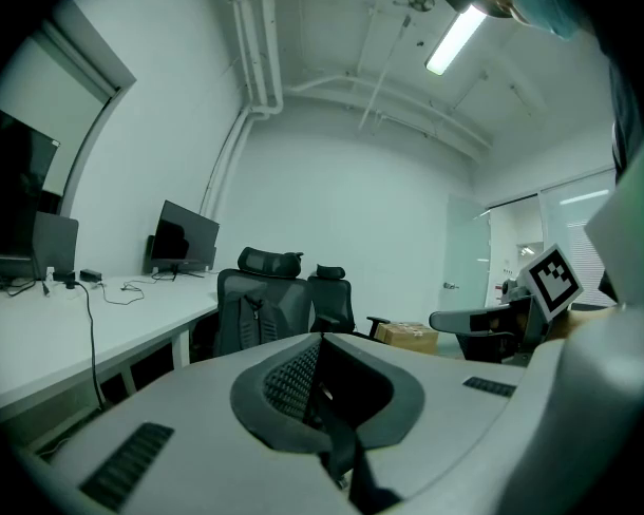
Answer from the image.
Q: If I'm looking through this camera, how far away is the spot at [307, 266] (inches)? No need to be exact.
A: 76
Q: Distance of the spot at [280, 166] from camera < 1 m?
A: Nope.
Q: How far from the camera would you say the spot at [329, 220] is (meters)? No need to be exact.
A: 2.00
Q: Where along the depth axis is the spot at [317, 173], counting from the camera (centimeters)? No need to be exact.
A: 201
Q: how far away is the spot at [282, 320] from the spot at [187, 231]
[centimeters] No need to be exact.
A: 98
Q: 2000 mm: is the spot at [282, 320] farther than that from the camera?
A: Nope.
